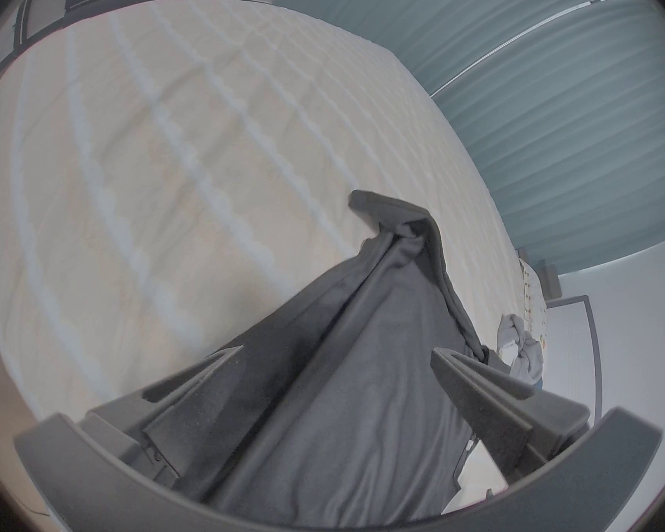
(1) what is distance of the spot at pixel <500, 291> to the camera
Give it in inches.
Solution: 20.9 inches
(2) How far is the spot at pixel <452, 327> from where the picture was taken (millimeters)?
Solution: 285 millimeters
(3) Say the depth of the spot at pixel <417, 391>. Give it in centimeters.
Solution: 21.3 centimeters
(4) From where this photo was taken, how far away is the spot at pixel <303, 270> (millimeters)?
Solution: 170 millimeters
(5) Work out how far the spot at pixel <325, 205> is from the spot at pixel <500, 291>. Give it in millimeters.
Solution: 662 millimeters
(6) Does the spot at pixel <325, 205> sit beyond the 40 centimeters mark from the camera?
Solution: No
